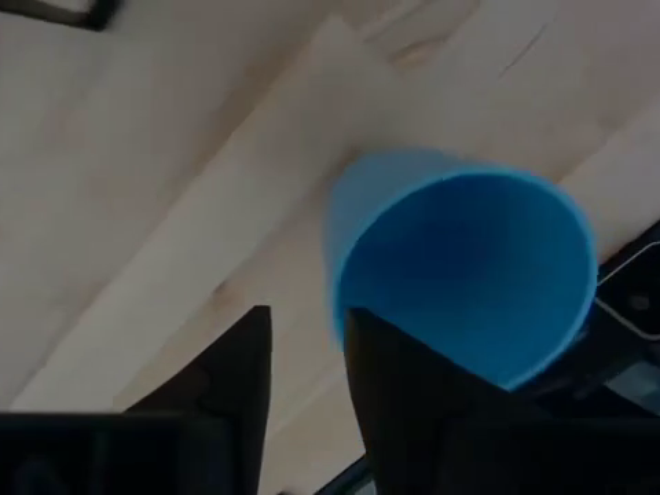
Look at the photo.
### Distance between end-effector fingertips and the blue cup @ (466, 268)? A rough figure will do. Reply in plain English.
That's about 11 cm.

